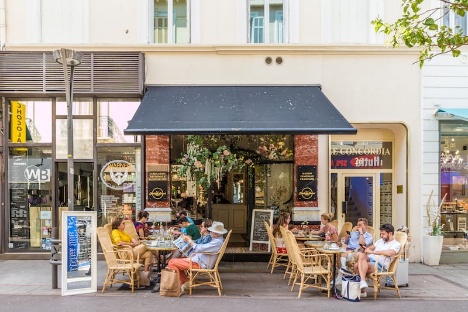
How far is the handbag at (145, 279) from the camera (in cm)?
746.5
